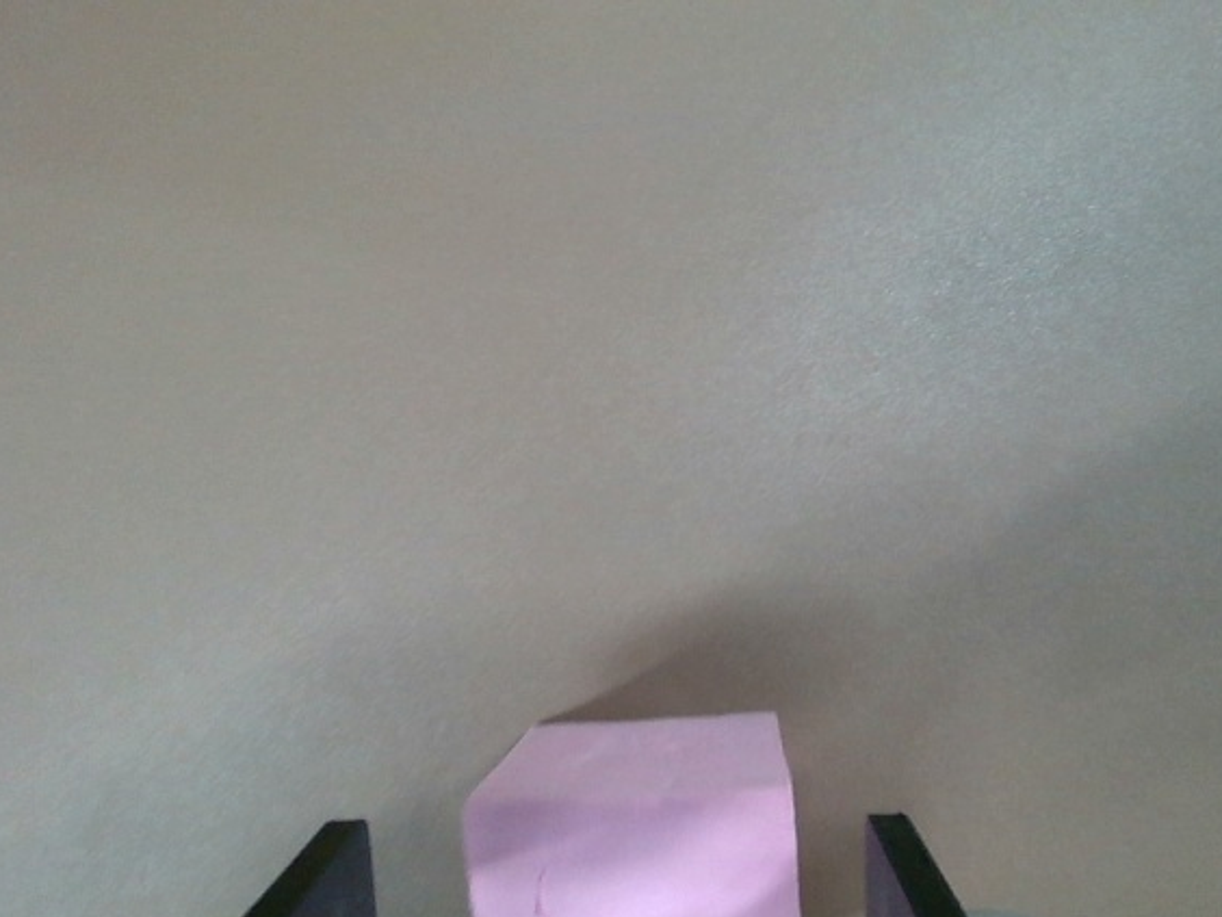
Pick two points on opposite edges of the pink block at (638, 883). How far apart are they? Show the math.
True size ≈ 6.1 cm
Opposite edges: (471, 893), (796, 875)
Size in pixels = sqrt((796 - 471)^2 + (893 - 875)^2) = 325 px
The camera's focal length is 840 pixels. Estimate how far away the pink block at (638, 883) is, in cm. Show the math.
Distance from the camera = focal length * true size / size in pixels = 840 * 6.1 / 325 = 15.8 cm
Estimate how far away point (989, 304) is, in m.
0.21
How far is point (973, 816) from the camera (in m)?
0.21
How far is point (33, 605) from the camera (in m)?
0.22
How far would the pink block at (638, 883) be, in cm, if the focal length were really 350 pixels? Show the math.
Distance from the camera = focal length * true size / size in pixels = 350 * 6.1 / 325 = 6.6 cm
